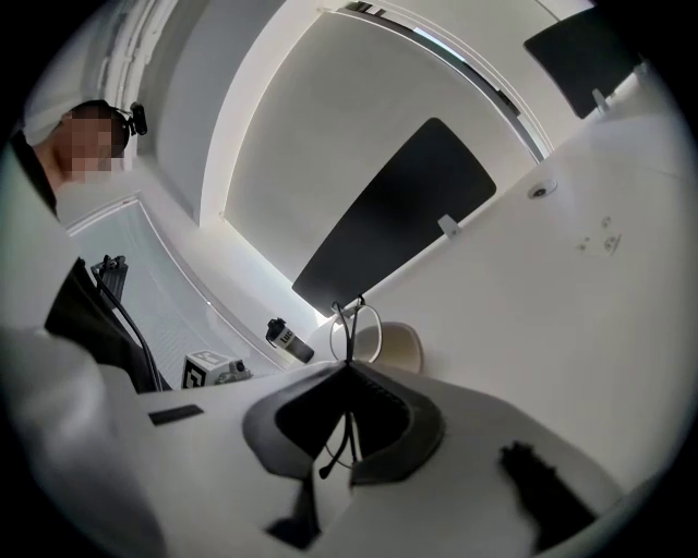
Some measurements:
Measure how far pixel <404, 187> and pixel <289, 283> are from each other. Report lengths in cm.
88.4
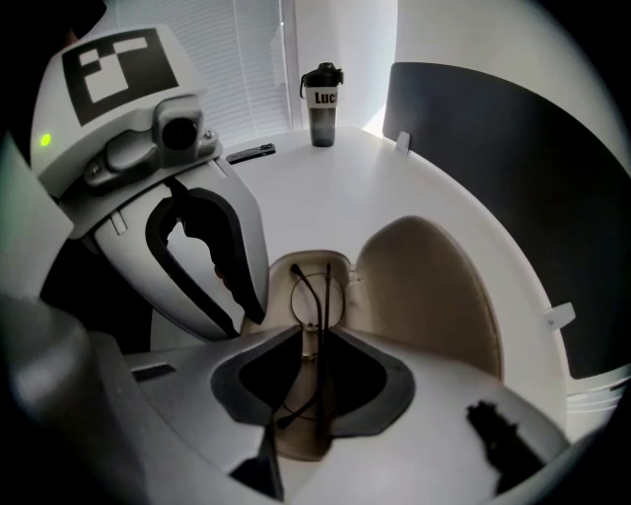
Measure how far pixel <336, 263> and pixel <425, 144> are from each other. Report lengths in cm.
39.9
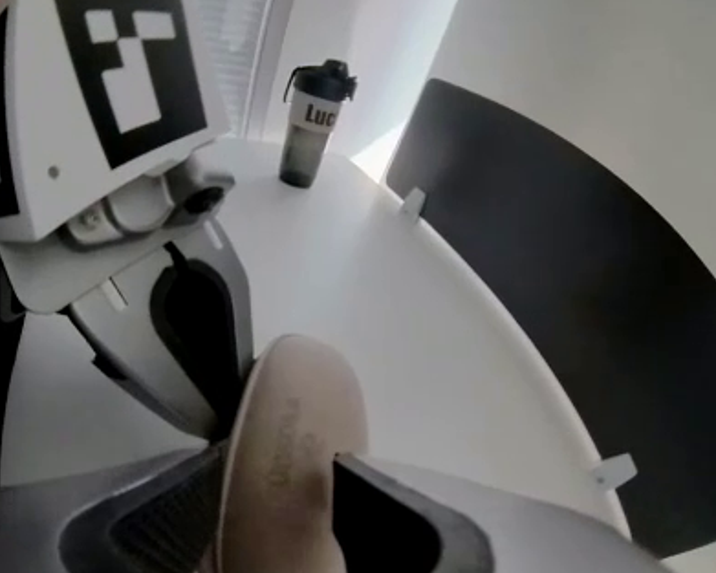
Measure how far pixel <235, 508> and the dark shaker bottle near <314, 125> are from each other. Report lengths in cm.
47.8
